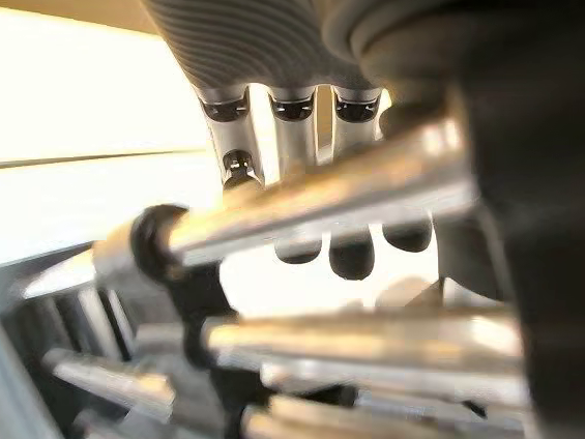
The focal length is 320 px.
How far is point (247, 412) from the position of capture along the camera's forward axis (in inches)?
3.08

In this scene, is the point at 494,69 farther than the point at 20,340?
No

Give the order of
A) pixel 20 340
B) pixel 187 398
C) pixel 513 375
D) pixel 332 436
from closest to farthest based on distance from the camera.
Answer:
1. pixel 513 375
2. pixel 332 436
3. pixel 187 398
4. pixel 20 340

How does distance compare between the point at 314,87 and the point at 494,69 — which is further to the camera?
the point at 314,87

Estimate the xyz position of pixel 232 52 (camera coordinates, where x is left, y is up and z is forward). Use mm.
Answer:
(13, 36, 74)

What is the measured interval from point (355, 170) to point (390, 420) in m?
0.047

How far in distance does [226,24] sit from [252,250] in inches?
1.73

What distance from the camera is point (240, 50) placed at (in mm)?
73

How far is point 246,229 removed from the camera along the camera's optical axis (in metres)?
0.065

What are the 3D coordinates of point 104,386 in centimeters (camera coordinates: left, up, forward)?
(6.8, -6.1, 11.9)

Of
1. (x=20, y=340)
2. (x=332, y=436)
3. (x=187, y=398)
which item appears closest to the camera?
(x=332, y=436)

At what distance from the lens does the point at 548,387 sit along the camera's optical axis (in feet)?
0.125

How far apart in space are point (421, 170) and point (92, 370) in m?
0.145

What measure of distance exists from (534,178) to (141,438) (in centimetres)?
14.1

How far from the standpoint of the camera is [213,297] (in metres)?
0.085

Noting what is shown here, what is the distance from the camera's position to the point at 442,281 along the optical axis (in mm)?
93

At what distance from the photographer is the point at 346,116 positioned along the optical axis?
116 mm

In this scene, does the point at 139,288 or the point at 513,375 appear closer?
the point at 513,375

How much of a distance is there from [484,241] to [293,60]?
60 millimetres

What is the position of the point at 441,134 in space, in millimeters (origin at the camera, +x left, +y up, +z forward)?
(-20, 11, 43)

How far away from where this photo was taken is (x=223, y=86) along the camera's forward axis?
0.087 metres

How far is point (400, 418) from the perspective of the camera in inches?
2.35

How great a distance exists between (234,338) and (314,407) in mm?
24
